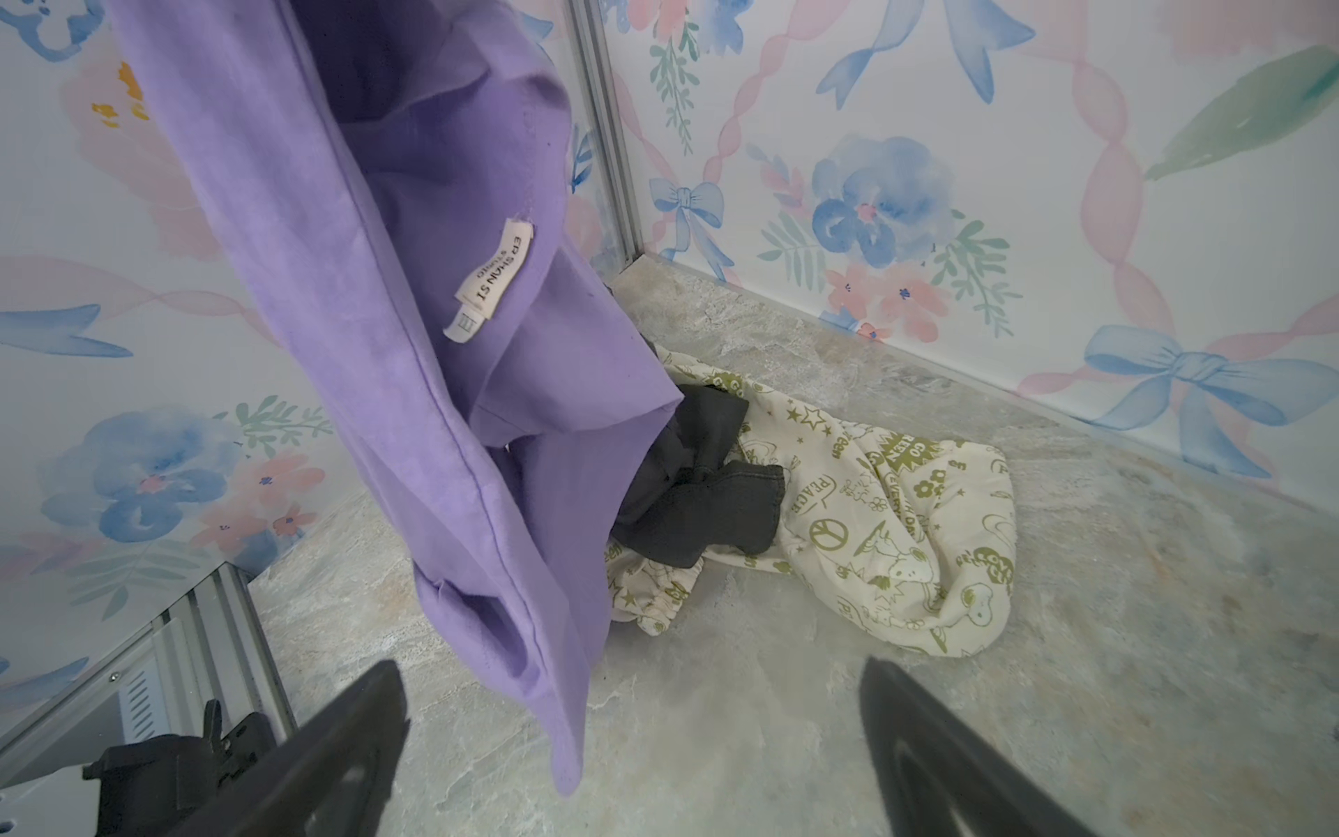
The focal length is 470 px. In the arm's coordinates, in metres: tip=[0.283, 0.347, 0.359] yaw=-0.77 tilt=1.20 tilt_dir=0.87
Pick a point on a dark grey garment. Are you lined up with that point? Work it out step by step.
Dark grey garment: pixel (694, 501)
Going straight down, the gripper lands at: (716, 815)
Error right in the image ≈ 0.010 m, ignoring height (the point only appears left of the landing spot because of the viewpoint)
Error up in the image ≈ 0.198 m
Image right, in the arm's axes = (cos(yaw), sin(yaw)) = (cos(-0.77), sin(-0.77)) = (0.718, -0.696)
Image up, in the arm's axes = (-sin(yaw), cos(yaw)) = (0.696, 0.718)
Move = error right × image right + error up × image up = 0.010 × (0.718, -0.696) + 0.198 × (0.696, 0.718) = (0.145, 0.135) m
New position = tip + move = (0.283, 0.347) + (0.145, 0.135) = (0.428, 0.482) m
Distance to move = √(0.145² + 0.135²) = 0.198 m
Lined up (within 0.02 m)? 0.198 ≥ 0.02, so no
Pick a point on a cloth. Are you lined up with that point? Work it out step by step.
Cloth: pixel (895, 533)
Going straight down, the gripper lands at: (716, 815)
Error right in the image ≈ 0.171 m
Error up in the image ≈ 0.163 m
Image right, in the arm's axes = (cos(yaw), sin(yaw)) = (cos(-0.77), sin(-0.77)) = (0.718, -0.696)
Image up, in the arm's axes = (-sin(yaw), cos(yaw)) = (0.696, 0.718)
Move = error right × image right + error up × image up = 0.171 × (0.718, -0.696) + 0.163 × (0.696, 0.718) = (0.236, -0.002) m
New position = tip + move = (0.283, 0.347) + (0.236, -0.002) = (0.519, 0.345) m
Distance to move = √(0.236² + (-0.002)²) = 0.236 m
Lined up (within 0.02 m)? 0.236 ≥ 0.02, so no
